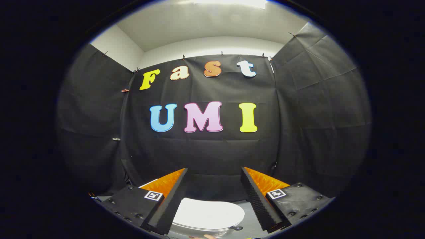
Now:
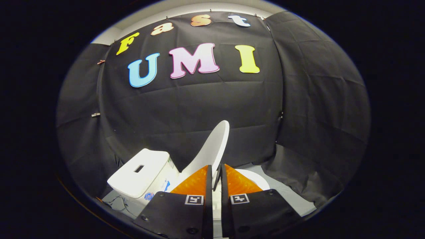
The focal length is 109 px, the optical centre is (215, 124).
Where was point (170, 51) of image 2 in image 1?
[185, 106]
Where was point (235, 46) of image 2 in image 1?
[239, 105]
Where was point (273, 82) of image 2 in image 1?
[268, 138]
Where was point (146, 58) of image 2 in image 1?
[166, 106]
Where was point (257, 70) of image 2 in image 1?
[255, 129]
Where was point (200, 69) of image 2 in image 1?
[207, 128]
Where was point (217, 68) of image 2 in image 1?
[221, 128]
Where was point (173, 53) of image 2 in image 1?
[187, 108]
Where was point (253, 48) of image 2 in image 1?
[254, 105]
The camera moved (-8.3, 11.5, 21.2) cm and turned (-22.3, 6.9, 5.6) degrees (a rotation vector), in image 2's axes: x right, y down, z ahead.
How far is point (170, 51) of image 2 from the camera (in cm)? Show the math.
In image 1: (185, 106)
Lens distortion: too large to triangulate
Depth: about 59.4 cm
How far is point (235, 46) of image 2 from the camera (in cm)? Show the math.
In image 1: (239, 105)
Lens distortion: too large to triangulate
Depth: about 60.8 cm
